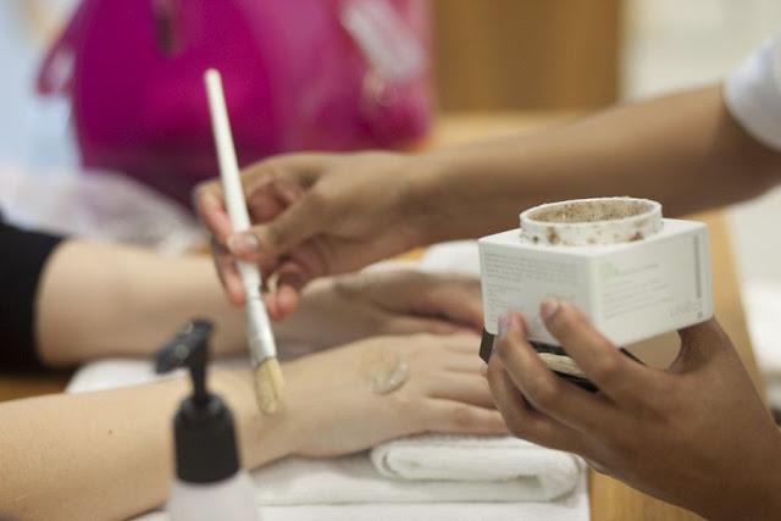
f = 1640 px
How long is the cosmetic brush, measured along its longest visible side? A rough figure will do. Tell me briefly.
Answer:
Somewhere around 0.18 m.
Of the cosmetic brush and the black pump dispenser, which is a longer way from the camera? Tell me briefly.
Answer:
The cosmetic brush, I'd say.
Give an estimate of the distance between the black pump dispenser near x=199, y=411 and the white rolled towel near x=480, y=464. A rough figure will do. Tell me briefly.
Answer:
About 0.22 m apart.
